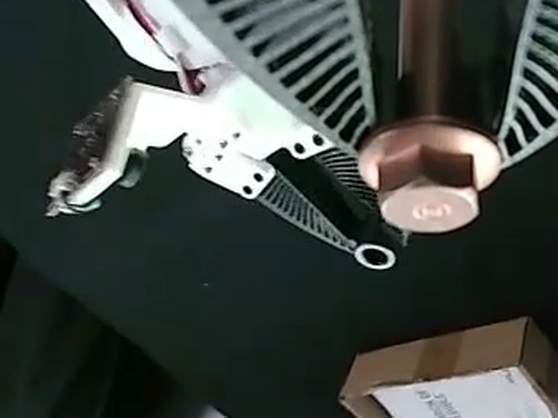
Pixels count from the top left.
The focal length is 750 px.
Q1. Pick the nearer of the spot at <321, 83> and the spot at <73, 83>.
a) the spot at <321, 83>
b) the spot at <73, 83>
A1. a)

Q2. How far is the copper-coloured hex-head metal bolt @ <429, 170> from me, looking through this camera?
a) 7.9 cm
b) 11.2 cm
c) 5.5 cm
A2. b)

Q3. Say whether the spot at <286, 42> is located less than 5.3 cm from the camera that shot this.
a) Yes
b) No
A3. b)

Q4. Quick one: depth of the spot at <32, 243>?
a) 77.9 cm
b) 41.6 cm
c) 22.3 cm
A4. a)

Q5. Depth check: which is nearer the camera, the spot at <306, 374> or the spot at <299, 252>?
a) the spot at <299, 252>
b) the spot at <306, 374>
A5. a)

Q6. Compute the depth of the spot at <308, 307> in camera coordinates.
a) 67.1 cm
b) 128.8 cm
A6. a)

